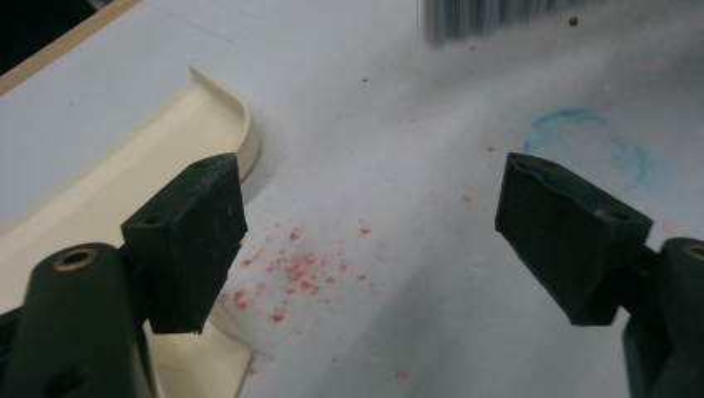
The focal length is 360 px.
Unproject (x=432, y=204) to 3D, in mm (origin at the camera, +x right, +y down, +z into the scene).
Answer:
(35, 2, 157)

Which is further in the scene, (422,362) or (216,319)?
(216,319)

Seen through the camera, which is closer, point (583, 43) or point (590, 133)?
point (590, 133)

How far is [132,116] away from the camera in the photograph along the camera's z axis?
0.24 metres

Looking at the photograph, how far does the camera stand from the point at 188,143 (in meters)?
0.21

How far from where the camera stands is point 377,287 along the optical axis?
14.3 centimetres

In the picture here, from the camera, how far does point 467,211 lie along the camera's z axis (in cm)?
15.1

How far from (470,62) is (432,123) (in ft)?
0.16

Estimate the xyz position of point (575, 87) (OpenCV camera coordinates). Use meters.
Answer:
(0.107, -0.054, 0.172)

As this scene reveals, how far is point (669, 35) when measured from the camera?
175 millimetres

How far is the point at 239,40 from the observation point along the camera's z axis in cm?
26.3

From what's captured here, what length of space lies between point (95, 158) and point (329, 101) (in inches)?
6.02

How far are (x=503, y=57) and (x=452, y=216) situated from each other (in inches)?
3.99

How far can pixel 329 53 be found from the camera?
0.753 feet

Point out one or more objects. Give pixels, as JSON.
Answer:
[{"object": "brush bristles", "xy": [484, 19]}]

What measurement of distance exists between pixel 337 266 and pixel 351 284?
0.01 meters

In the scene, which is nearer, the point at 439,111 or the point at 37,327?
the point at 37,327

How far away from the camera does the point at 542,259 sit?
86 mm
